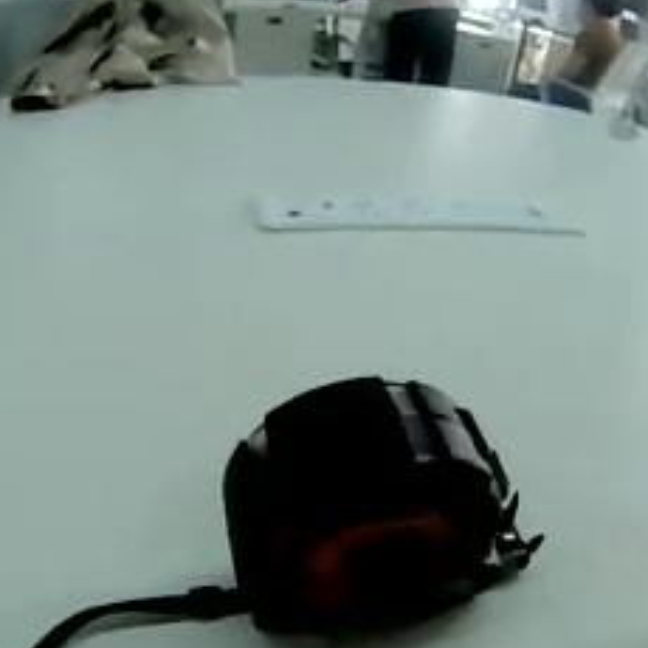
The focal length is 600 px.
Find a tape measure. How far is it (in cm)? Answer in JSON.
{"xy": [362, 500], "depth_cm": 15.2}
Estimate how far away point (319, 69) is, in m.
2.947
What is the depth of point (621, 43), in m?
2.348
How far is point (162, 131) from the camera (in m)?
0.604
